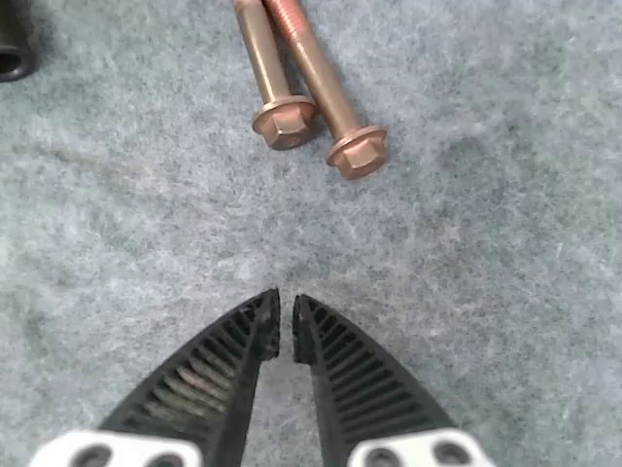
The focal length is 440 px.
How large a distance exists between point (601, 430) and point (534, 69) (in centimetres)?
11.4

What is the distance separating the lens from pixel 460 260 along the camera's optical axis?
137 mm

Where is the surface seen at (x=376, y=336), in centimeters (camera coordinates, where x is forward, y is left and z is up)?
(13.5, -2.2, -3.2)

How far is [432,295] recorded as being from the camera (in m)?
0.136

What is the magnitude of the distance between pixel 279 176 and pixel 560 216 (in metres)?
0.089

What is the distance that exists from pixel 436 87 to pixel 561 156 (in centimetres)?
4.5

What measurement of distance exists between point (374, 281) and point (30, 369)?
108 millimetres

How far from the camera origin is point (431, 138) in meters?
0.139

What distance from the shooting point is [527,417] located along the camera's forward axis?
0.133m

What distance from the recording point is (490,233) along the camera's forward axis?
0.137 meters

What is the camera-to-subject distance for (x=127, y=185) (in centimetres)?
14.0

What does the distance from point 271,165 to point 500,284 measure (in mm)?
80

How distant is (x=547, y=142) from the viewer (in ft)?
0.459

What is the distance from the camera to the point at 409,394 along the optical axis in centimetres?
8.8

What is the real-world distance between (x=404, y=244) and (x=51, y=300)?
11.0 cm

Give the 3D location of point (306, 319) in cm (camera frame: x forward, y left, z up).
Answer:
(11.3, 0.0, -2.3)

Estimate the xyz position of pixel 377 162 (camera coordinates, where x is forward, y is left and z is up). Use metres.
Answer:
(0.131, -0.021, 0.020)

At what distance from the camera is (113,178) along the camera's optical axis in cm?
14.0
